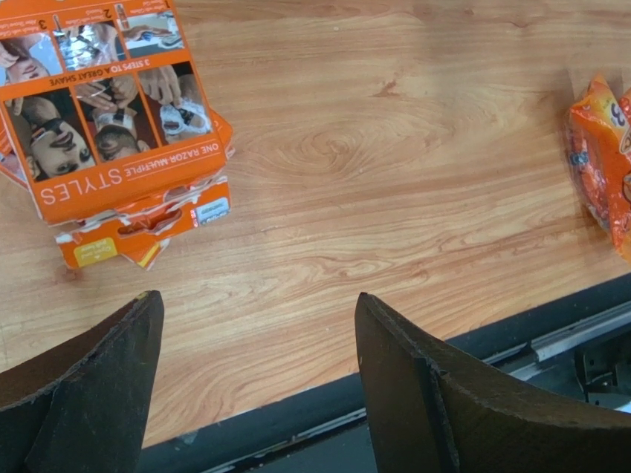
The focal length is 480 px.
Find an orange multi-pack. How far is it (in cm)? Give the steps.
Location: (74, 32)
Edge pixels: (1, 101), (182, 36)
Size in pixels = √((182 − 1)² + (101 − 36)²) = 192 px
Real size ≈ 9.5 cm
Depth = focal length × real size / size in pixels = 480 × 9.5 / 192 = 23.8 cm
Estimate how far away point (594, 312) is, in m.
0.474
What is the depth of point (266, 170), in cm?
32.8
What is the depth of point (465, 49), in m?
0.397
